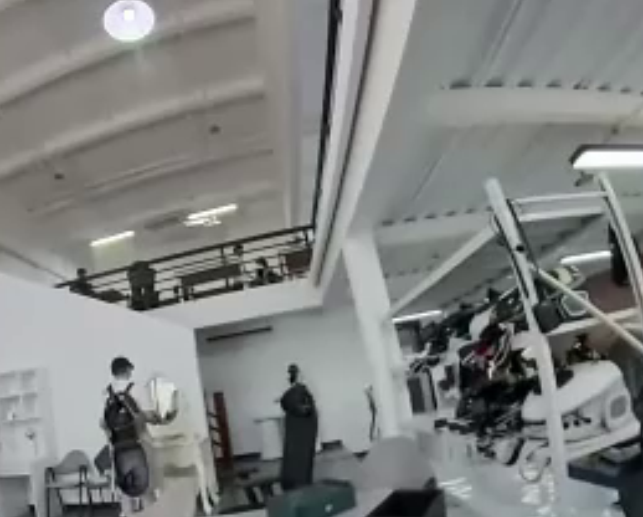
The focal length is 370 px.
Report the depth value at the green box near (x=306, y=503).
0.92 meters.
The surface at (x=492, y=165) is how far from the camera?
3.41 meters.
Q: distance between the surface at (x=60, y=18) and the green box near (x=306, y=503)?
5.95 meters.
Is the surface at (x=368, y=471) further back in the scene than the surface at (x=227, y=264)? Answer yes or no.
No.
From this vantage point, how far off is the surface at (x=492, y=513)?
1.62 meters.
Quick one: how much further out is the surface at (x=341, y=324) than the surface at (x=60, y=18)?
2.43 meters.
What's the z-distance of the surface at (x=229, y=170) from the camera?
8.00 meters.
what's the real distance the surface at (x=229, y=170) to the surface at (x=227, y=264)
2.87 meters.
